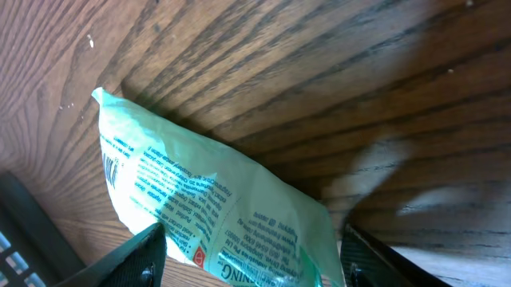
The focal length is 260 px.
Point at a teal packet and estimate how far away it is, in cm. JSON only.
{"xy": [249, 230], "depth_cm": 8.8}
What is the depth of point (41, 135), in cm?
22.1
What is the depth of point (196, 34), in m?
0.09
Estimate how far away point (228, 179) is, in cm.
9.5
